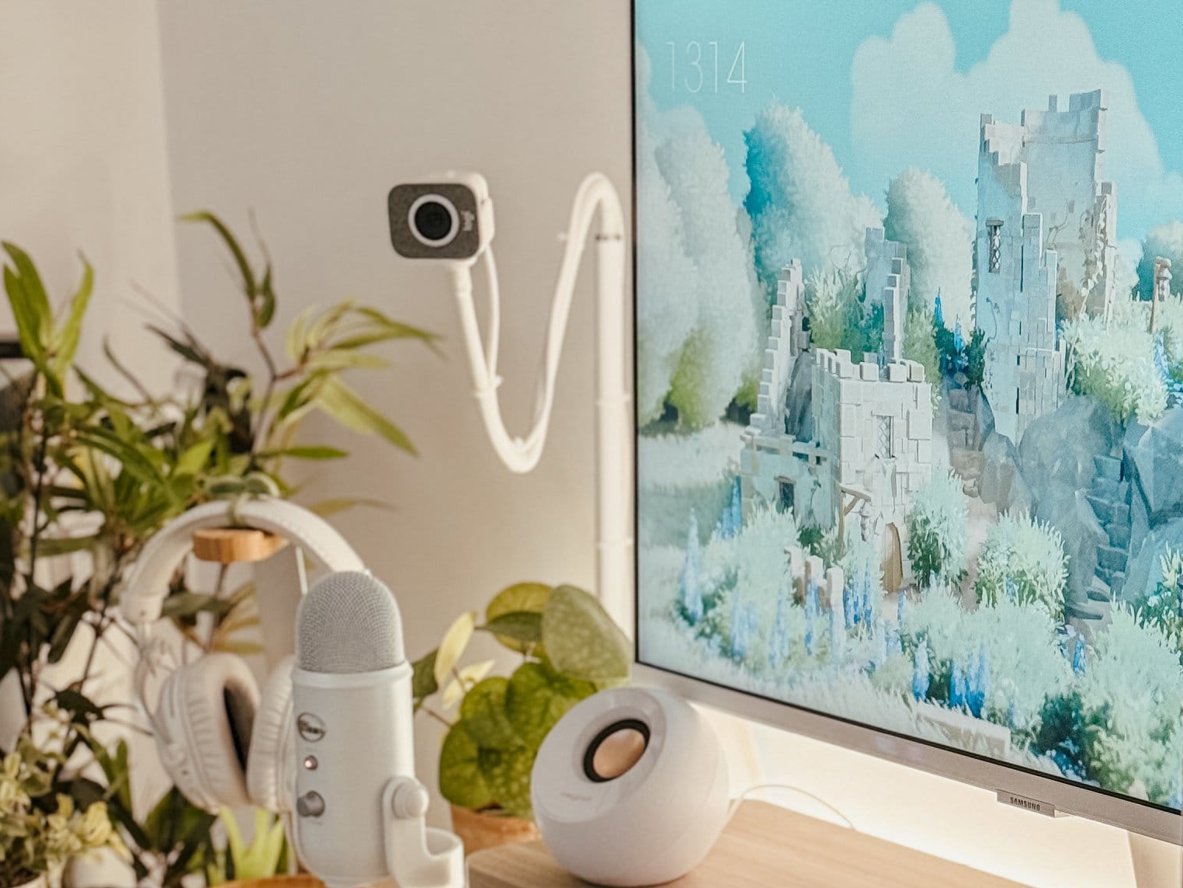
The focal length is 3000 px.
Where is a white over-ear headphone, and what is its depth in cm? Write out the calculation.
Position in the image: (220, 684)
Edge pixels: (214, 808), (230, 503)
Size in the image = sqrt((230 - 214)**2 + (808 - 503)**2) = 305 px
Real size ~ 19.4 cm
Distance from the camera = focal length * real size / size in the image = 3000 * 19.4 / 305 = 190.8 cm
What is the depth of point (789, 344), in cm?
170.1
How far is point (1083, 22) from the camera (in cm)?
151.2
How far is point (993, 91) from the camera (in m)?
1.557
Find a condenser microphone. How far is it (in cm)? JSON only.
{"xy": [349, 727], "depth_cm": 178.4}
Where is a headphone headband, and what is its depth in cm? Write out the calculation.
Position in the image: (223, 510)
Edge pixels: (127, 581), (326, 522)
Size in the image = sqrt((326 - 127)**2 + (581 - 522)**2) = 208 px
Real size ~ 13.4 cm
Distance from the camera = focal length * real size / size in the image = 3000 * 13.4 / 208 = 193.3 cm
